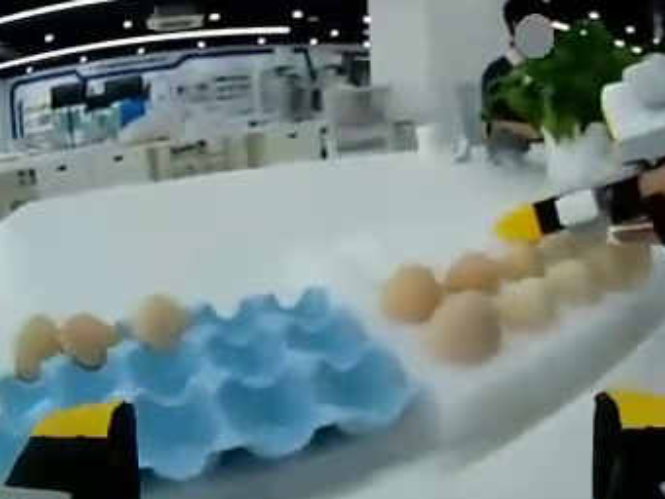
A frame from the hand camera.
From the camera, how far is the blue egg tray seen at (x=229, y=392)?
19.5 cm
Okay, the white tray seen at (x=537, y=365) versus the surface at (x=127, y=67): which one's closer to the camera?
The white tray seen at (x=537, y=365)
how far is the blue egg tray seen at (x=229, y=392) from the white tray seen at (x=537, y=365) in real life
16.4 cm
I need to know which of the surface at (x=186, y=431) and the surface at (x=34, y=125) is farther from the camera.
The surface at (x=34, y=125)
